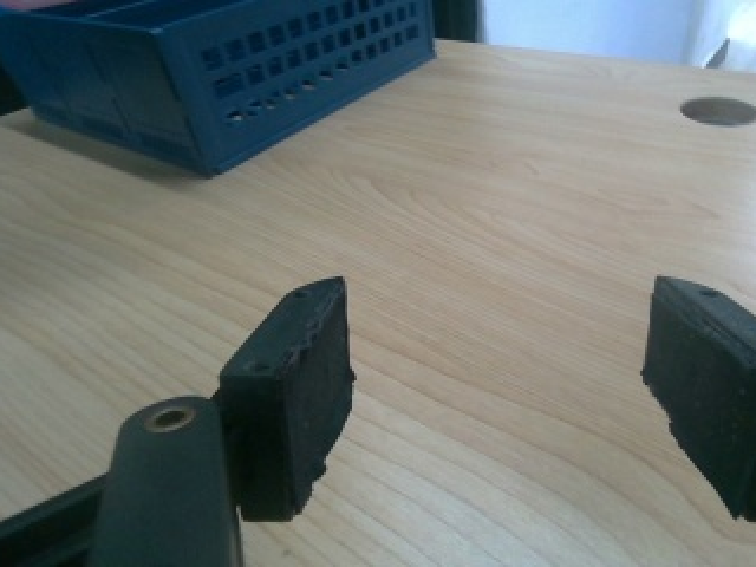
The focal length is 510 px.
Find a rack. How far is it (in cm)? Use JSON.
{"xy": [227, 72], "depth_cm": 32.1}
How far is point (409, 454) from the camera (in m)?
0.167
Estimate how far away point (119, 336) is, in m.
0.222
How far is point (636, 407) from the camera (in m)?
0.174
